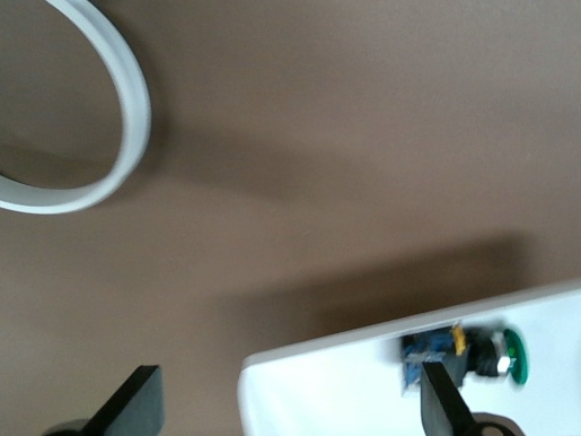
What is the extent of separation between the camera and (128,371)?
16.93 inches

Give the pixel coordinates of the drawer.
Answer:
(328, 351)

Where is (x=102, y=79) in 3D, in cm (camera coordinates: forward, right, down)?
(29.5, -12.4, -9.2)

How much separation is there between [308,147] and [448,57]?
0.111 metres

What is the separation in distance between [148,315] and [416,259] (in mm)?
237

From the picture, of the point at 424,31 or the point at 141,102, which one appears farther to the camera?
the point at 141,102

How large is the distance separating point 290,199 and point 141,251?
0.130 metres

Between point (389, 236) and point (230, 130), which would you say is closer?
point (230, 130)

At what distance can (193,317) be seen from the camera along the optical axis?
0.394 meters

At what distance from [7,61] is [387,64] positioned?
24.7 cm

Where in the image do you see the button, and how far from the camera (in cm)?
[471,346], 28.9 cm

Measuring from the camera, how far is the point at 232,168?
1.055 feet

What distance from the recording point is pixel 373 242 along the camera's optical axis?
0.346m

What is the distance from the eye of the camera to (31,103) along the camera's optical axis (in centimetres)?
30.6

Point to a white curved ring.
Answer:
[135, 116]

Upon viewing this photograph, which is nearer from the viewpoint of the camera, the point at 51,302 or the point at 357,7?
the point at 357,7

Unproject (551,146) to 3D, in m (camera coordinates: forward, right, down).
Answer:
(0.300, 0.188, -0.052)

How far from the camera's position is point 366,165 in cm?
31.5

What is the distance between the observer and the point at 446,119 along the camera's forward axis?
11.60 inches

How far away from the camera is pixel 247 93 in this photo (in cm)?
29.4
